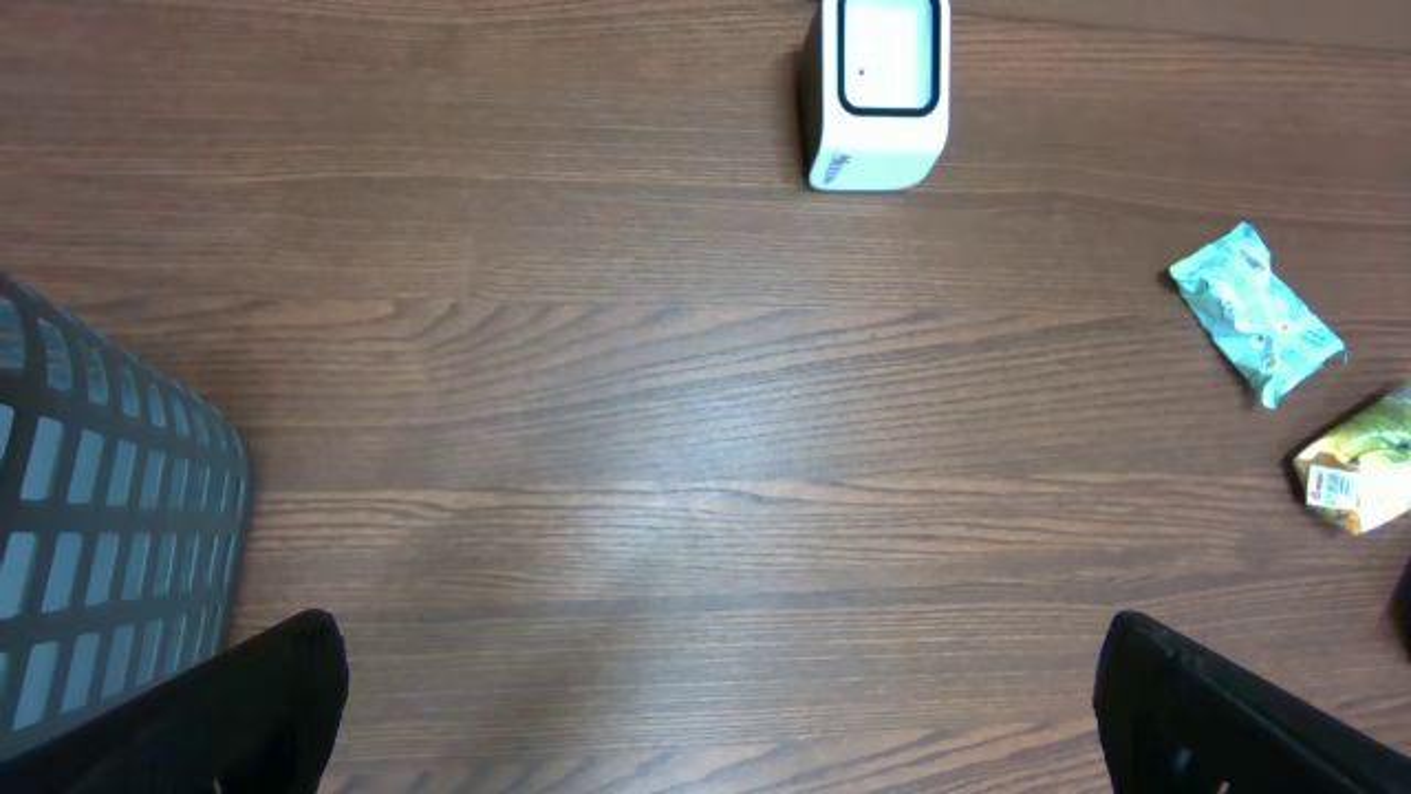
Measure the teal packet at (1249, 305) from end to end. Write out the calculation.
Real size ≈ 12.0 cm
Edge pixels: (1204, 247), (1306, 377)
Apparent size = sqrt((1306 - 1204)^2 + (377 - 247)^2) = 165 px
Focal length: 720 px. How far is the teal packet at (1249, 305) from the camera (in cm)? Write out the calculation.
Distance from the camera = focal length * real size / apparent size = 720 * 12.0 / 165 = 52.4 cm
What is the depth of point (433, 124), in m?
0.494
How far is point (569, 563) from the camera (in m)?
0.450
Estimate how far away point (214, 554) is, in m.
0.371
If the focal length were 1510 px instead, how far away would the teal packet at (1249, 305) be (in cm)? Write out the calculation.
Distance from the camera = focal length * real size / apparent size = 1510 * 12.0 / 165 = 109.8 cm
